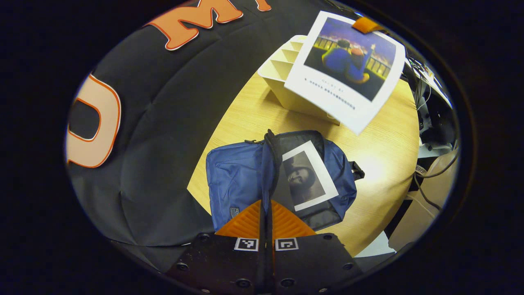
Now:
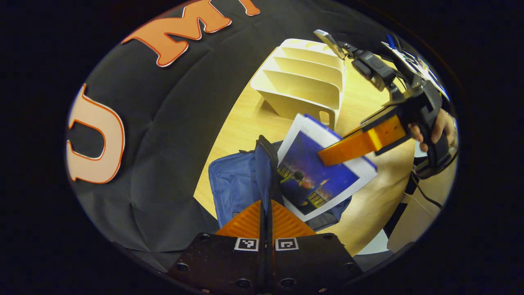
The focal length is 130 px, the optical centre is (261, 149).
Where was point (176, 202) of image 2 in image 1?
[168, 193]
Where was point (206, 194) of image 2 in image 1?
[200, 186]
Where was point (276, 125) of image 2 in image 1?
[280, 117]
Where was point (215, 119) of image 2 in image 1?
[216, 108]
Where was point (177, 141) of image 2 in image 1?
[175, 127]
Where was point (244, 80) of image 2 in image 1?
[249, 72]
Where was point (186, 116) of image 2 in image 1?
[187, 102]
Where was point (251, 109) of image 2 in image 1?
[254, 100]
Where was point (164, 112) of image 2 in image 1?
[164, 95]
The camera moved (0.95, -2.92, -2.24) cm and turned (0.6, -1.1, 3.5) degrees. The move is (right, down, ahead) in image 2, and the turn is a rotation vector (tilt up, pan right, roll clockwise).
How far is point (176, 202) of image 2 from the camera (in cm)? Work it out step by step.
Same point in image 1: (168, 193)
Lens distortion: too large to triangulate
Depth ~ 43.9 cm
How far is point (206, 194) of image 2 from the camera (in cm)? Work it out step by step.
Same point in image 1: (200, 186)
Lens distortion: too large to triangulate
Depth ~ 52.8 cm
